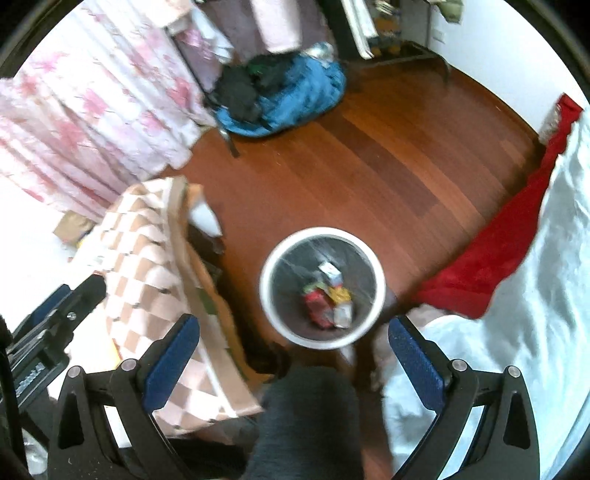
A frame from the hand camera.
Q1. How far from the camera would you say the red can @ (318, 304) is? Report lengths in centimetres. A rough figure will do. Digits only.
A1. 57

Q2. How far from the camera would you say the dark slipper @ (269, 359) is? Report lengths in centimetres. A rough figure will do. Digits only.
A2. 66

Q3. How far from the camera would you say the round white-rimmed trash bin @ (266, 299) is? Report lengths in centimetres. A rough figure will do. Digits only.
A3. 46

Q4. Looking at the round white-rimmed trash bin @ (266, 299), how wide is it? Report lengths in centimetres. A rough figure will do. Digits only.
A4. 26

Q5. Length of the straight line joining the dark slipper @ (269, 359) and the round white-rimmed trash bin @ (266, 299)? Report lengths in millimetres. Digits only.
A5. 309

